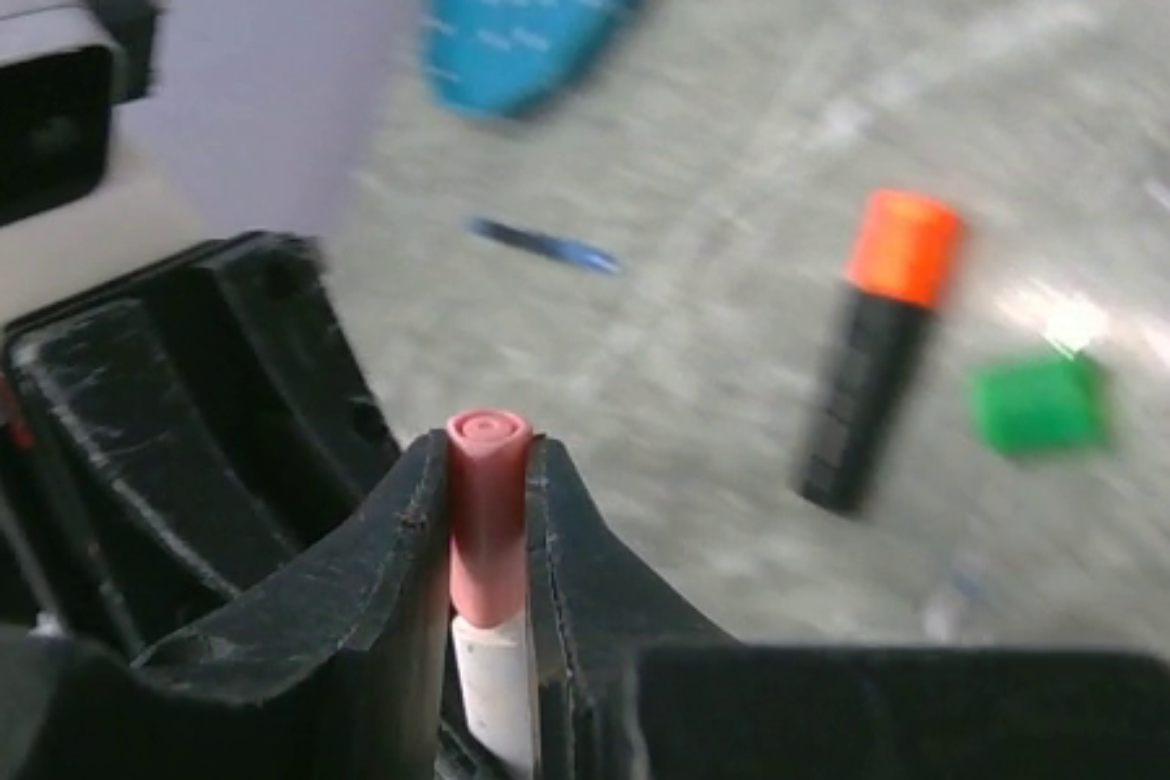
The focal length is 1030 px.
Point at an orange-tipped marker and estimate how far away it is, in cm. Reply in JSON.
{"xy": [864, 367], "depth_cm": 33.3}
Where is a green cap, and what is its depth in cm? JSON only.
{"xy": [1038, 399], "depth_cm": 28.7}
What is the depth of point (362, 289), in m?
0.654
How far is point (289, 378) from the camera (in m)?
0.195
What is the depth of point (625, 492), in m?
0.426
